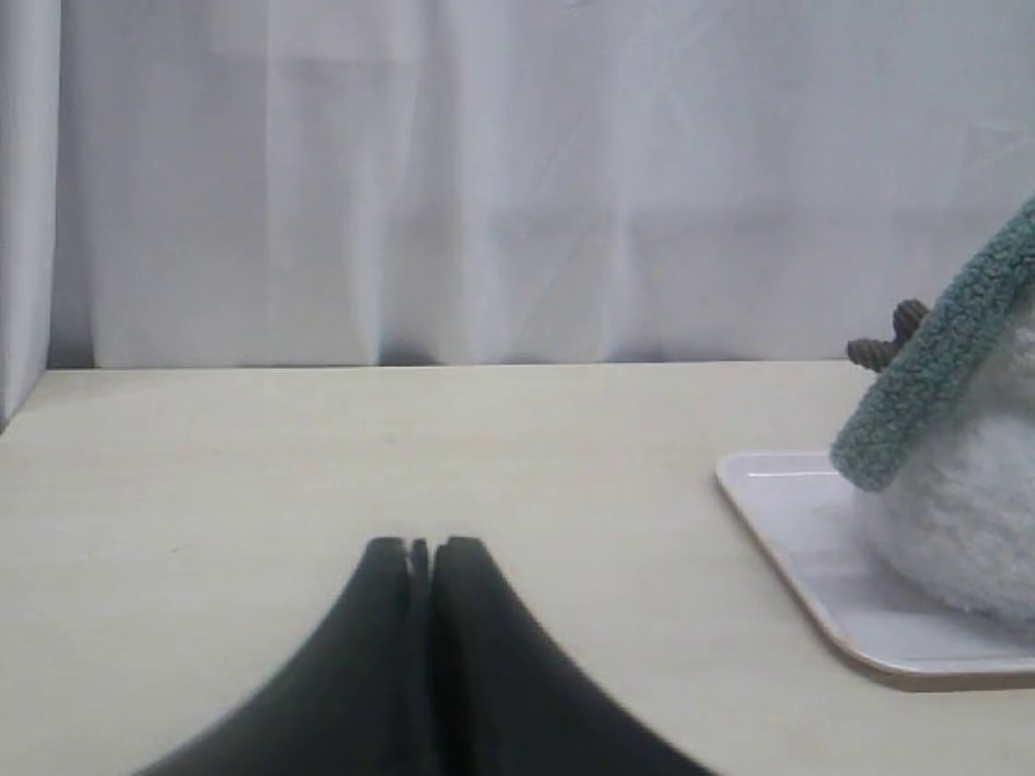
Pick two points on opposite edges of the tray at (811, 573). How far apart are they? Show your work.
Actual size ≈ 19.6 cm
Edges: (725, 456), (980, 684)
Size in pixels = √((980 − 725)² + (684 − 456)²) = 342 px
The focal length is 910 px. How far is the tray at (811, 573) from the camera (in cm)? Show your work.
Distance = focal length × actual size / size in pixels = 910 × 19.6 / 342 = 52.2 cm
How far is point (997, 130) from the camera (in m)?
0.69
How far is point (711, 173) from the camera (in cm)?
68.4
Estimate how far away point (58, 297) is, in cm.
68.0
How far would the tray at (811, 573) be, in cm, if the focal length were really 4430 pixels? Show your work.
Distance = focal length × actual size / size in pixels = 4430 × 19.6 / 342 = 253.9 cm
